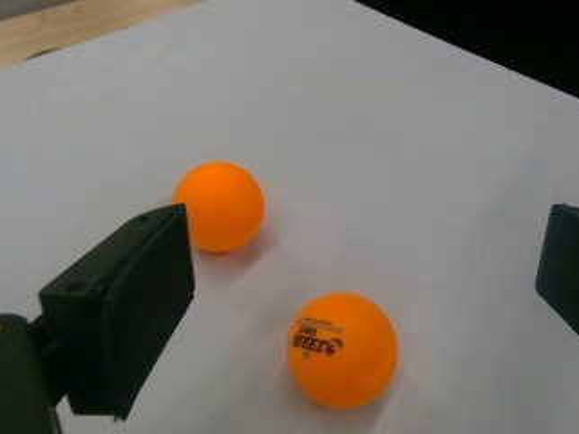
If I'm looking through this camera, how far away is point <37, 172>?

It's roughly 8.4 inches from the lens.

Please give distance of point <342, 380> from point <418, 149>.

Straight line: 6.6 inches.

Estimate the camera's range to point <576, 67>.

It's about 16.4 inches away.

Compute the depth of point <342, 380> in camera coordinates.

The camera is 4.9 inches from point <342, 380>.

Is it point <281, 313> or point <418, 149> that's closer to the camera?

The closer one is point <281, 313>.

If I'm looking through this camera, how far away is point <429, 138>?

It's 10.0 inches away.

